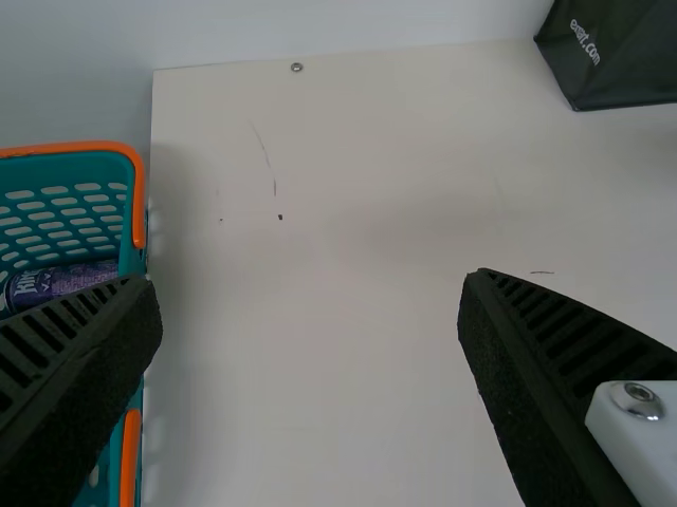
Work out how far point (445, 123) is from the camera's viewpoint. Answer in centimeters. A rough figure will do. 46 cm.
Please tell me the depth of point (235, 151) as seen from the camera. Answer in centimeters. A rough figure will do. 44 cm.
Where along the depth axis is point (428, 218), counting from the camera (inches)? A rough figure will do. 16 in.
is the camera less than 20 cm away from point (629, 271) Nope.
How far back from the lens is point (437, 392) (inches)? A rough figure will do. 13 in.
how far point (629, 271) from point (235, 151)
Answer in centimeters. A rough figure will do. 41 cm.
